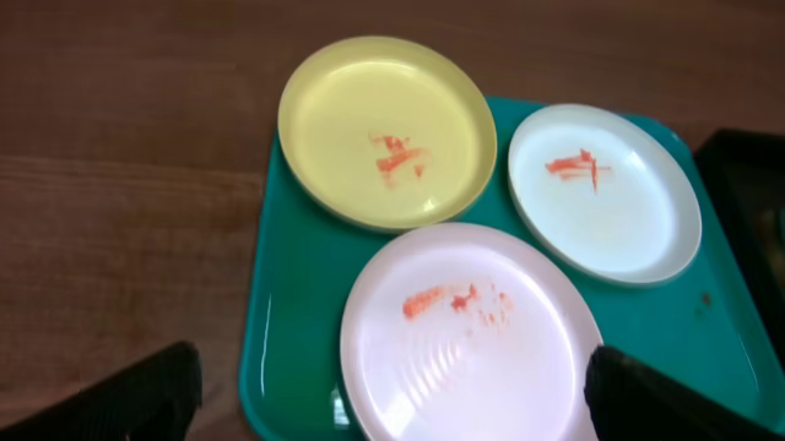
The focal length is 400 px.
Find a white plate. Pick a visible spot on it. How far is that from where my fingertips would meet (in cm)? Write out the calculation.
Where the fingertips would meet: pixel (390, 362), depth ≈ 9.5 cm
White plate: pixel (464, 361), depth ≈ 28.0 cm
Forward = object depth − fingertip depth = 28.0 − 9.5 = 18.5 cm
Right of the fingertips ≈ 5.0 cm
Down from the fingertips ≈ 6.5 cm
Straight-line distance = √(forward² + right² + down²) = √(18.5² + 5.0² + 6.5²) = 20.2 cm
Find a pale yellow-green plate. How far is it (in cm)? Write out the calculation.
Location: (388, 130)
Edge pixels: (280, 133), (494, 133)
Size in the image = 494 − 280 = 214 px
True size ≈ 18.2 cm
Distance = focal length × true size ÷ size in the image = 400 × 18.2 ÷ 214 = 34.0 cm
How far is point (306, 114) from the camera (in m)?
0.33
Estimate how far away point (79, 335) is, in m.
0.25
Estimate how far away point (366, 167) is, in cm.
32.9
